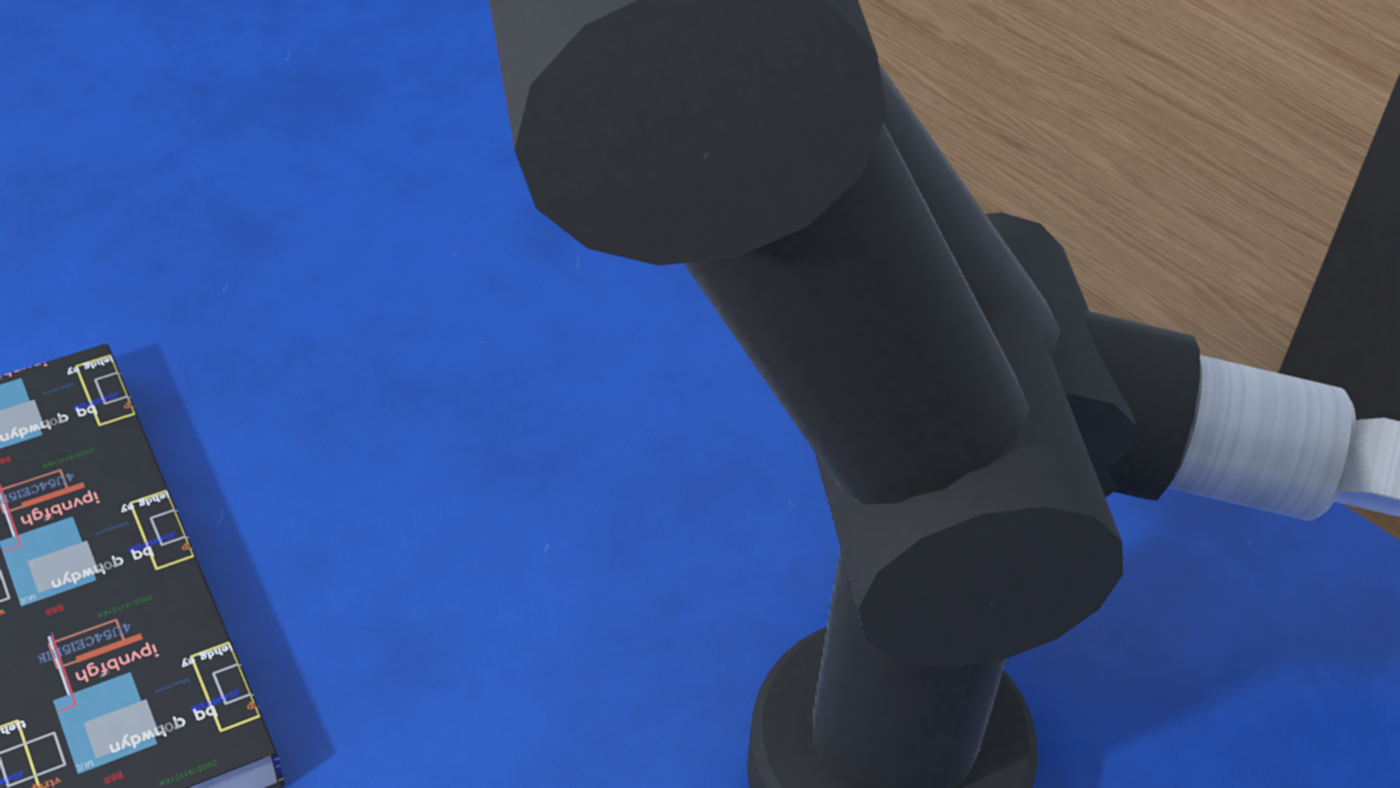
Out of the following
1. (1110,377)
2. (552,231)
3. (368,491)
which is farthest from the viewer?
(552,231)

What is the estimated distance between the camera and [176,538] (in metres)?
0.816

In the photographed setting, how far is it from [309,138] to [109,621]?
1.061 feet

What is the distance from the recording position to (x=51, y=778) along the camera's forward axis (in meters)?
0.741

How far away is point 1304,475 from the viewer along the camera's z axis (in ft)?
2.396

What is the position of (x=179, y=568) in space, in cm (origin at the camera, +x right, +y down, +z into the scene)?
(-21.3, 7.2, 80.6)

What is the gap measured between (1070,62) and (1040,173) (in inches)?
8.60

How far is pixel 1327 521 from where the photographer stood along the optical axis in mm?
884

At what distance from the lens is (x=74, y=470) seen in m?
0.836

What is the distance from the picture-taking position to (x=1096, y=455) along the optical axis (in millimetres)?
724

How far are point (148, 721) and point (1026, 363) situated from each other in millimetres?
369

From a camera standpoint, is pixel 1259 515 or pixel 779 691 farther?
pixel 1259 515

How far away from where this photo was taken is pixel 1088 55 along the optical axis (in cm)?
252.2

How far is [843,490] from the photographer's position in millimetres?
619

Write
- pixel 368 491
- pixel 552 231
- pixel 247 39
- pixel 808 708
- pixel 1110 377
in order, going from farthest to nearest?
pixel 247 39 → pixel 552 231 → pixel 368 491 → pixel 808 708 → pixel 1110 377

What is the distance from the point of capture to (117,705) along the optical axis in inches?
30.04

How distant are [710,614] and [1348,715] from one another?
0.269 m

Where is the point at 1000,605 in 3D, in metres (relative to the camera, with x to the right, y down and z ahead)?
(0.095, 0.067, 0.620)

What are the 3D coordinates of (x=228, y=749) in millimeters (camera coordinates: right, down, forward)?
(-180, 136, 753)

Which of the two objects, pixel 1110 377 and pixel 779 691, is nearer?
pixel 1110 377

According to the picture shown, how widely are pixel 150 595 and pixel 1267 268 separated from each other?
1.744 meters

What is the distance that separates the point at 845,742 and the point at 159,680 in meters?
0.270

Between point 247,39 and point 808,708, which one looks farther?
point 247,39
